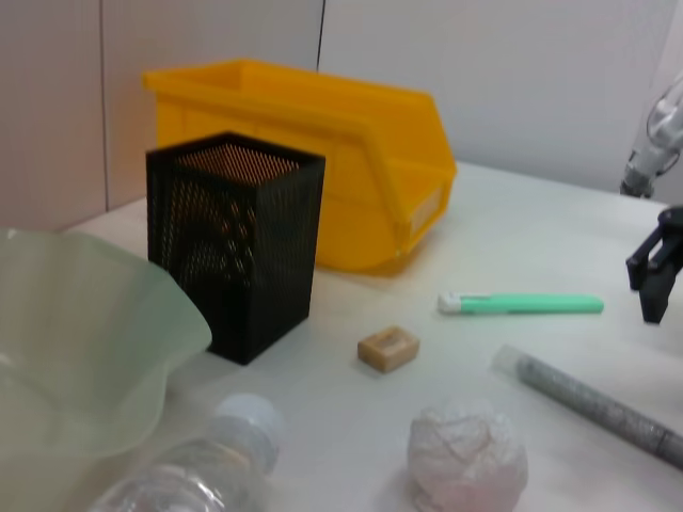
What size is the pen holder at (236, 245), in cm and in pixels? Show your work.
Actual size ~ 13.4 cm
Edges: (216, 353), (238, 135)
Apparent size = sqrt((238 - 216)**2 + (353 - 135)**2) = 219 px
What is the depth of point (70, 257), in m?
0.357
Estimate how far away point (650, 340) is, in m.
0.443
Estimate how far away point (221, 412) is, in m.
0.263
